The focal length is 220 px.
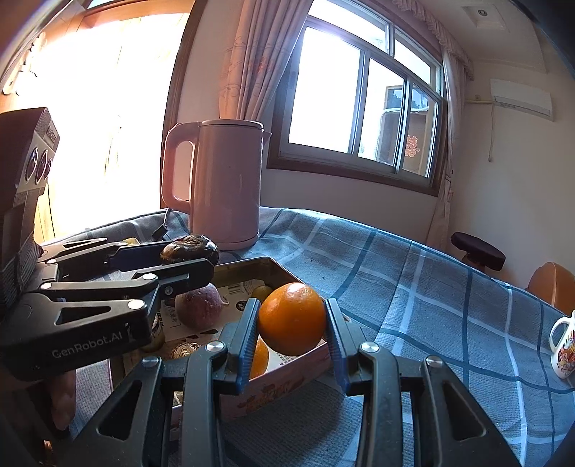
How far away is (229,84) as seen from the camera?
77.1 cm

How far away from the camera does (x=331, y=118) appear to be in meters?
1.22

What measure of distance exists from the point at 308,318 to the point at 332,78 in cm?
151.5

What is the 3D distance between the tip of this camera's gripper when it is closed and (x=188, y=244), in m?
0.08

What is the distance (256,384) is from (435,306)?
0.943 ft

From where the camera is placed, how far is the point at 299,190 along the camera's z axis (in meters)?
1.24

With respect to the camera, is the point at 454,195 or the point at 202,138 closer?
the point at 202,138

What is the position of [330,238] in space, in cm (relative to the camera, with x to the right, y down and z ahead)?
(7.4, -1.7, 40.0)

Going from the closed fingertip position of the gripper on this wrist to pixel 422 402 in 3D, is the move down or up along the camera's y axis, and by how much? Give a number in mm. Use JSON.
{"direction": "down", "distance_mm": 17}

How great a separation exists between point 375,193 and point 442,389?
162.6 cm

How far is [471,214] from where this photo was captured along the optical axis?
1733 mm

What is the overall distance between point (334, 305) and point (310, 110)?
1.34 meters

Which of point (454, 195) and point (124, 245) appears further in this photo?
point (454, 195)

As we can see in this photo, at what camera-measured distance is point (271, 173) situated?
1.12 m

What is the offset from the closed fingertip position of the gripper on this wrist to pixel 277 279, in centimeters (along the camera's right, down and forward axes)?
(-1.7, 0.3, 14.3)

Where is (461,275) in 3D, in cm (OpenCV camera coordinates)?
(30.0, 4.9, 29.7)

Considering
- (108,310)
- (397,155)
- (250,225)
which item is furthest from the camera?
(397,155)

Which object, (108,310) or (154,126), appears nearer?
(108,310)

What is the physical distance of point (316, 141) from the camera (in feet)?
4.11

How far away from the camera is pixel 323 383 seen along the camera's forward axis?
16.8cm

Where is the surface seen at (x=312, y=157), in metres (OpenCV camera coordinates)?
(0.135, -0.537, 1.232)

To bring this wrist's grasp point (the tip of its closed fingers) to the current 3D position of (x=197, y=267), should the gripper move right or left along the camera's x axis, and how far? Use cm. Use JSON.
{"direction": "left", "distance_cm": 5.8}

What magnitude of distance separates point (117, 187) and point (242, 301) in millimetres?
1082

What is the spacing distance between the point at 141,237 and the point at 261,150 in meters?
0.28

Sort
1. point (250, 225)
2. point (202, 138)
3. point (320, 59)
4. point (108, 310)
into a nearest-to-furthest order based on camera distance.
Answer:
1. point (108, 310)
2. point (202, 138)
3. point (250, 225)
4. point (320, 59)

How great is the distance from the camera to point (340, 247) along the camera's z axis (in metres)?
0.38

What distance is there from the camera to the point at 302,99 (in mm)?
1088
